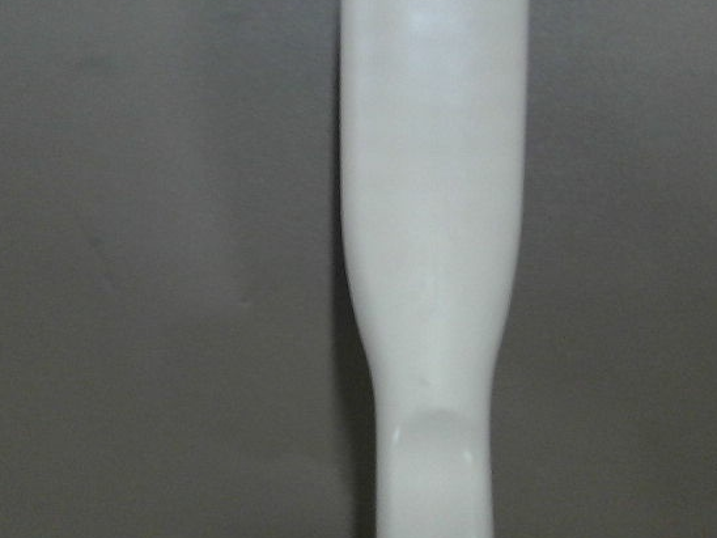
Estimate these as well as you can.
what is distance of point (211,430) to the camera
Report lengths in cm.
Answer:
~21.0 centimeters
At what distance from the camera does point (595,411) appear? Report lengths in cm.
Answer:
~20.1 centimeters
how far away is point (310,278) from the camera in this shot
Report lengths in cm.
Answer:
~20.4 centimeters
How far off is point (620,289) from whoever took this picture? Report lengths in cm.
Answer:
~19.8 centimeters
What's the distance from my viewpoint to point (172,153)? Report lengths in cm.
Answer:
~20.4 centimeters
